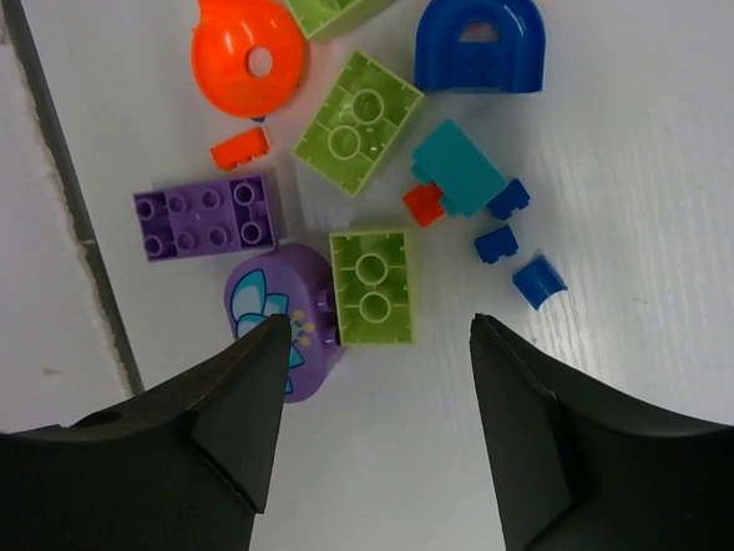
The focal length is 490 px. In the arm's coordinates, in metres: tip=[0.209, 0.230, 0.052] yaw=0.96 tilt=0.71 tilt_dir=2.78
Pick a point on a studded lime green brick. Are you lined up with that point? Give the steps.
Studded lime green brick: pixel (371, 264)
Spot straight below the gripper: (406, 289)
Offset right in the picture ~ -0.014 m
Offset up in the picture ~ 0.010 m
Picture right, in the arm's axes = (cos(yaw), sin(yaw)) = (cos(0.96), sin(0.96)) = (0.574, 0.819)
Picture up, in the arm's axes = (-sin(yaw), cos(yaw)) = (-0.819, 0.574)
Move = offset right * picture right + offset up * picture up = -0.014 * (0.574, 0.819) + 0.010 * (-0.819, 0.574) = (-0.016, -0.006) m
New position = tip + move = (0.209, 0.230) + (-0.016, -0.006) = (0.193, 0.224) m
Distance to move = sqrt((-0.016)**2 + (-0.006)**2) = 0.017 m
Lined up (within 0.02 m)? 0.017 < 0.02, so yes
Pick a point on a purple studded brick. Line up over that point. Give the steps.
Purple studded brick: pixel (213, 217)
Spot straight below the gripper: (406, 289)
Offset right in the picture ~ -0.083 m
Offset up in the picture ~ 0.028 m
Picture right, in the arm's axes = (cos(yaw), sin(yaw)) = (cos(0.96), sin(0.96)) = (0.574, 0.819)
Picture up, in the arm's axes = (-sin(yaw), cos(yaw)) = (-0.819, 0.574)
Move = offset right * picture right + offset up * picture up = -0.083 * (0.574, 0.819) + 0.028 * (-0.819, 0.574) = (-0.071, -0.052) m
New position = tip + move = (0.209, 0.230) + (-0.071, -0.052) = (0.138, 0.178) m
Distance to move = sqrt((-0.071)**2 + (-0.052)**2) = 0.088 m
Lined up already (within 0.02 m)? 0.088 >= 0.02, so no
